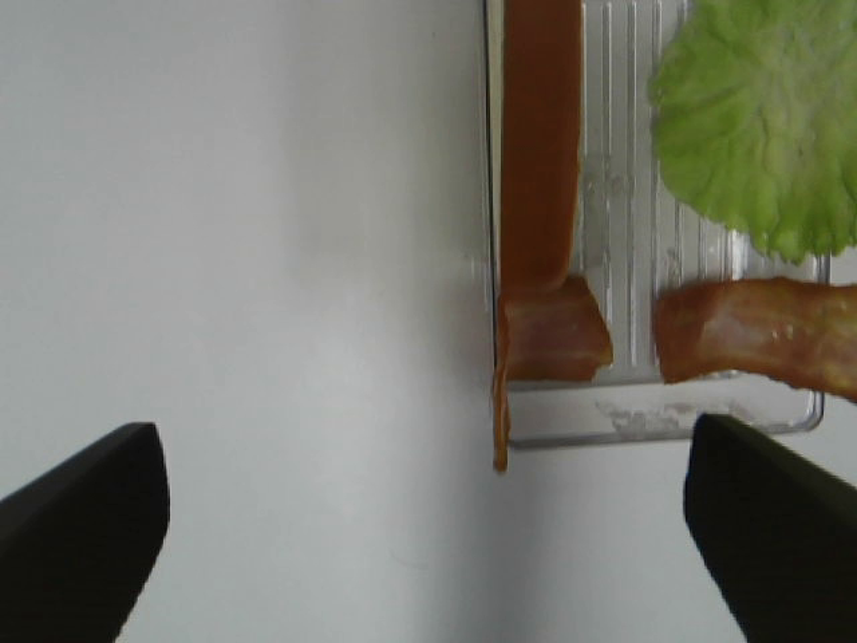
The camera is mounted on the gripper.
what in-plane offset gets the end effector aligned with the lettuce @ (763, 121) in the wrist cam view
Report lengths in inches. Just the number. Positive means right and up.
+5.5, +1.6

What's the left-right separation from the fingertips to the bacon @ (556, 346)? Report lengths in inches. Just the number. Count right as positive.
+2.5

